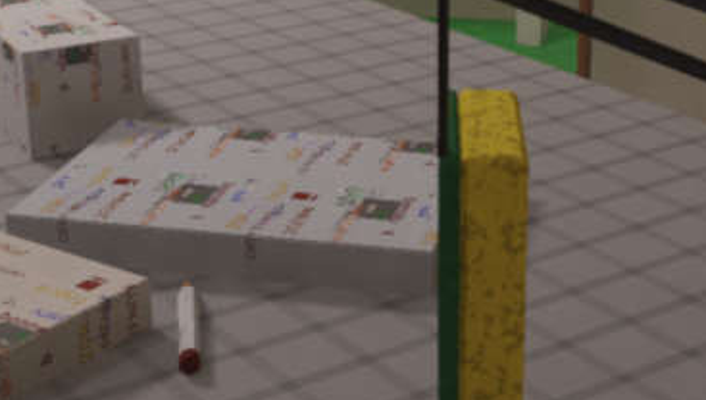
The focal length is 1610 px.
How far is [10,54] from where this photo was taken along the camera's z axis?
94.3 centimetres

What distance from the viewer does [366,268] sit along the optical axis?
0.77 metres

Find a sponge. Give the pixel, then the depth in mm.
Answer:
(481, 281), 467 mm

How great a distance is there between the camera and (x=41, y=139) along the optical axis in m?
0.94

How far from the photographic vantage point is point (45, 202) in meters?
0.82

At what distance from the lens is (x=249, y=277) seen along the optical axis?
786mm

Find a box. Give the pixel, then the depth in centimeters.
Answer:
[33, 58], 92.7 centimeters

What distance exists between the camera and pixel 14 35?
956 mm

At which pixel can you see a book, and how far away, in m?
(247,206), 0.812 m

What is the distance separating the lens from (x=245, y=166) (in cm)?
86.6

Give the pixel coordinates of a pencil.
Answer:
(189,329)

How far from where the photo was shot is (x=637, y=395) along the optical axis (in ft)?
2.20
